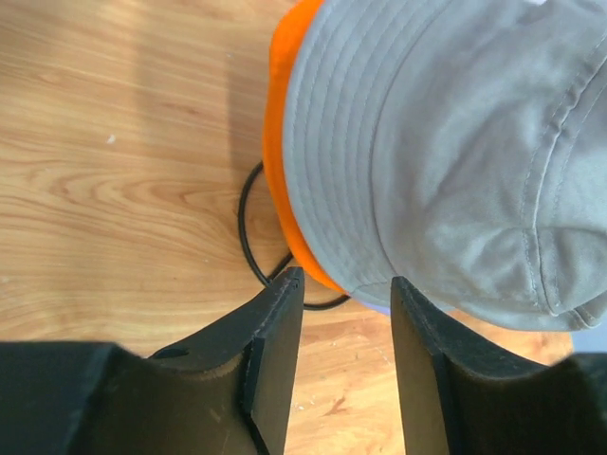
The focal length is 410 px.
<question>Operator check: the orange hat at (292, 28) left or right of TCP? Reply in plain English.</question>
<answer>Relative to my fingers, the orange hat at (292, 28) is on my left.</answer>
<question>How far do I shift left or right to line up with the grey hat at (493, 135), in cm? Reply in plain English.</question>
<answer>In the left-right direction, the grey hat at (493, 135) is displaced from the claw by 5.8 cm to the right.</answer>
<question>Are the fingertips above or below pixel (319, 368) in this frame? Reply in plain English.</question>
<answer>The fingertips appear above pixel (319, 368) in the frame.</answer>
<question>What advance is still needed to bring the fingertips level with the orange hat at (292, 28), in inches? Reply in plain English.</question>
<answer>To be level with the orange hat at (292, 28), the gripper must still advance 5.6 in.</answer>
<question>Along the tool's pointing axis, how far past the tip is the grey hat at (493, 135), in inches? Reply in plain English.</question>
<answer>Depth-wise, along the approach, the grey hat at (493, 135) lies in front of the fingers by 2.2 in.</answer>
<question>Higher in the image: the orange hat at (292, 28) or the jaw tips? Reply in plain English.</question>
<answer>In the image, the orange hat at (292, 28) appears higher than the jaw tips.</answer>
